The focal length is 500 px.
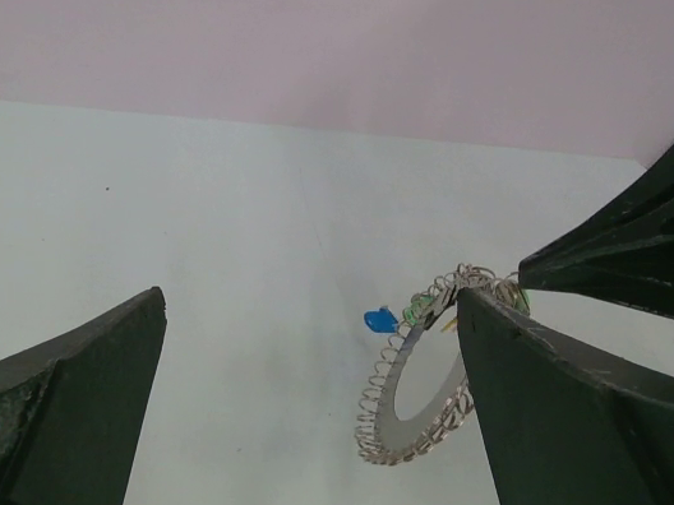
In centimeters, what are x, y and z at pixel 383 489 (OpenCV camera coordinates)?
(3.6, 18.6, 39.5)

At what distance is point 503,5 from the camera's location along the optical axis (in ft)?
2.240

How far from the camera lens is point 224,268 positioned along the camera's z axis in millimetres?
511

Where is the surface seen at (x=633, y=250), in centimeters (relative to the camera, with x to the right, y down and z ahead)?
(13.8, -0.1, 23.7)

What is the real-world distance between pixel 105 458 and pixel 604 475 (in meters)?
0.096

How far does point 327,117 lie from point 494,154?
0.291 m

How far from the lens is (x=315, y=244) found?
0.573 m

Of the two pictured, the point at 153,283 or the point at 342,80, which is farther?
the point at 342,80

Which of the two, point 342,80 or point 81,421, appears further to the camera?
point 342,80

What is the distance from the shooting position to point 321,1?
24.80 inches

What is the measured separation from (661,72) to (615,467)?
3.121ft

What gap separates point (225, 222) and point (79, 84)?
30.4 cm

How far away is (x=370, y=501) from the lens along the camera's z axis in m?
0.385

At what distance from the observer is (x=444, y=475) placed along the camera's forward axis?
1.368ft

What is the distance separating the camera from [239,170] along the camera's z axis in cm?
63.4

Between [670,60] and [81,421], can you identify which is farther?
[670,60]

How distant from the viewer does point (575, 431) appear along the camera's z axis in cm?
8.6
